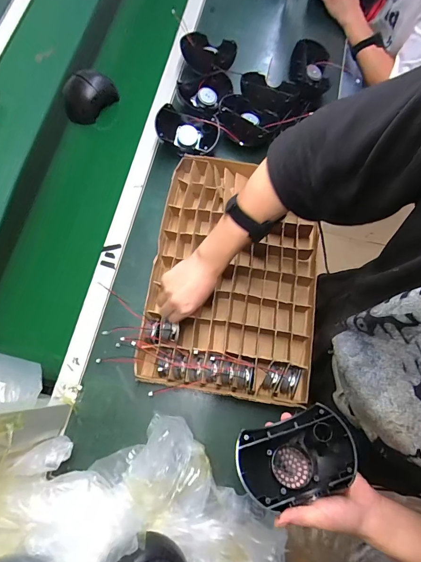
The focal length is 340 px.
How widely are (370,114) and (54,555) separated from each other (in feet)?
2.118

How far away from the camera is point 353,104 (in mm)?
337

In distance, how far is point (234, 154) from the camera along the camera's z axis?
76.1 centimetres

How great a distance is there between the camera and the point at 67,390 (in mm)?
622

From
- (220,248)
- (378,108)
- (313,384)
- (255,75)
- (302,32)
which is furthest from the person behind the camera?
(302,32)

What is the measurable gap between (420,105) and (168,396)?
552mm

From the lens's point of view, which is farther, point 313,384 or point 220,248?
point 313,384

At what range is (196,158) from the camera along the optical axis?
702 millimetres

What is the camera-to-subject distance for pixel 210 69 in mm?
770

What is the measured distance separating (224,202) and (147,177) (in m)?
0.175

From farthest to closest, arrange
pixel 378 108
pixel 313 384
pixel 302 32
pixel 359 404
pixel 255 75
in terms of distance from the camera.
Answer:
1. pixel 302 32
2. pixel 255 75
3. pixel 313 384
4. pixel 359 404
5. pixel 378 108

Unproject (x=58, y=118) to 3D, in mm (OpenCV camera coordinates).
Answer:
(-348, -373, 787)

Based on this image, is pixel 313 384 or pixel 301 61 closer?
pixel 313 384

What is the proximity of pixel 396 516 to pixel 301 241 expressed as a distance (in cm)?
49.1

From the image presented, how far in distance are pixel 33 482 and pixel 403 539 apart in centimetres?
51.8

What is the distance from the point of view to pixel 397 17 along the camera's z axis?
2.738 feet

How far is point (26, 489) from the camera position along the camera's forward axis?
20.94 inches

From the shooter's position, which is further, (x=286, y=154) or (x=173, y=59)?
(x=173, y=59)

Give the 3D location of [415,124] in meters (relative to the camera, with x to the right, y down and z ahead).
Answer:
(0.168, -0.128, 0.269)

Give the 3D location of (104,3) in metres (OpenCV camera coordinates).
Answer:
(-0.291, -0.762, 0.935)

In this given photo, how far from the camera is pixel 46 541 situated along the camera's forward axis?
46.6cm

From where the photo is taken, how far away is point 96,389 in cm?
62.5

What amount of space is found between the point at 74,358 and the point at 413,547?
1.851 feet
